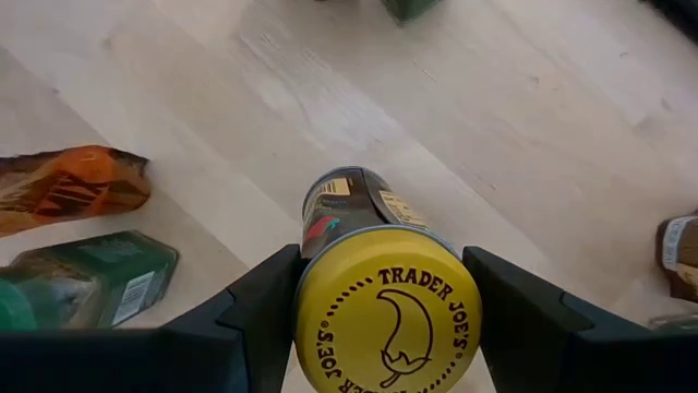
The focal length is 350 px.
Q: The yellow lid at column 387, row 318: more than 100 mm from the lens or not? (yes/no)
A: no
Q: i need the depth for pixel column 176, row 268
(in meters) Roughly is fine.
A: 0.25 m
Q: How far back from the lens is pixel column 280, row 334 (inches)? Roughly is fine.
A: 3 in
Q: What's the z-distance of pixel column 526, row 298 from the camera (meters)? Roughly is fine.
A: 0.07 m
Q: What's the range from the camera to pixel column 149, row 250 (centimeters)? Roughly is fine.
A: 23 cm
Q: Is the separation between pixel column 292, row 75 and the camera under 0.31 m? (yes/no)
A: yes
